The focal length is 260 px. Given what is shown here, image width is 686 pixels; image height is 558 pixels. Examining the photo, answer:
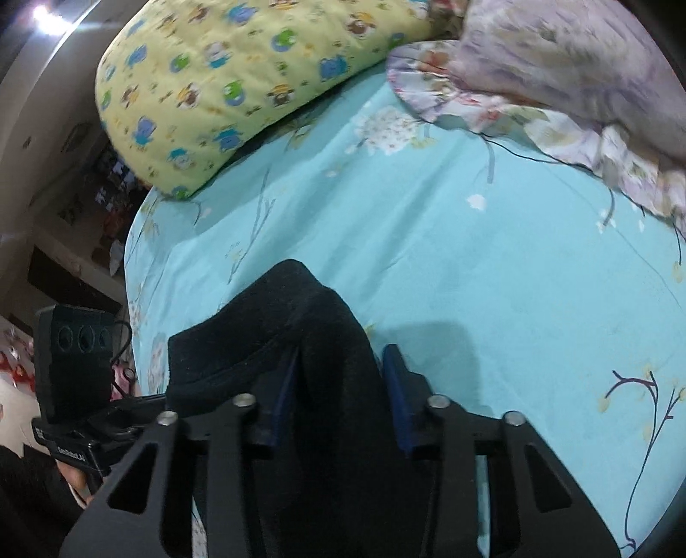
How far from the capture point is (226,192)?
0.271m

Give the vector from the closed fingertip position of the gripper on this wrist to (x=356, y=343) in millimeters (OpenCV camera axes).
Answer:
(6, -9, -11)

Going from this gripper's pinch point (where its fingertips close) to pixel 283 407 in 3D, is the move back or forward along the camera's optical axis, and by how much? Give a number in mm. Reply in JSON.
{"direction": "back", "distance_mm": 48}

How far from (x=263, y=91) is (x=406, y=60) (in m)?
0.144

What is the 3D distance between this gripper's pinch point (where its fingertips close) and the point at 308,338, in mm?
26

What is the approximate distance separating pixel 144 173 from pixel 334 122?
0.735ft

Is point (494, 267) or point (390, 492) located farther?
point (494, 267)

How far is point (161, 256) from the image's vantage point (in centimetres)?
27.0

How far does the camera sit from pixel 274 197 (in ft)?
0.772

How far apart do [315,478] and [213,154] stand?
1.024 feet

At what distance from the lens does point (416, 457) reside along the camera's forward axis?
0.216ft

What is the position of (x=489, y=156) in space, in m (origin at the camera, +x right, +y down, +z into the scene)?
(0.095, -0.081, 0.135)

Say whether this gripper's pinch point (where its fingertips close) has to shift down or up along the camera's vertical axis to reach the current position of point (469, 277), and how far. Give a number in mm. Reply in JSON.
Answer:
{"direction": "up", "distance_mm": 39}

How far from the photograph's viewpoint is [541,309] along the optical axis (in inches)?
3.64

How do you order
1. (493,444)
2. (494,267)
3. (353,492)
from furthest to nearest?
(494,267)
(353,492)
(493,444)

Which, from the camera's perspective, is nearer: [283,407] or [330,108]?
[283,407]

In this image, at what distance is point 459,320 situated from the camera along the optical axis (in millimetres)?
113

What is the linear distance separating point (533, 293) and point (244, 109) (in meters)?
0.288

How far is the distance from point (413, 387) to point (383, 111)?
0.207 meters

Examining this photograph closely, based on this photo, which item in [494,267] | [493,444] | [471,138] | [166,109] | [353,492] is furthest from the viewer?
[166,109]

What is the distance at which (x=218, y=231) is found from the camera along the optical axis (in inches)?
9.87

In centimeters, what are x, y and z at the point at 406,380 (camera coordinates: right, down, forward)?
(2.4, 3.6, 9.2)

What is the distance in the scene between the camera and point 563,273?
0.091 m

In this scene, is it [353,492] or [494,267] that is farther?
[494,267]

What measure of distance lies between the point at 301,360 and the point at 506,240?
0.377ft

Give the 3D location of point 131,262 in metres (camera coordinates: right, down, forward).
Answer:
(-0.317, -0.031, 0.306)

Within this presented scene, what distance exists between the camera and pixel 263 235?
0.627 feet
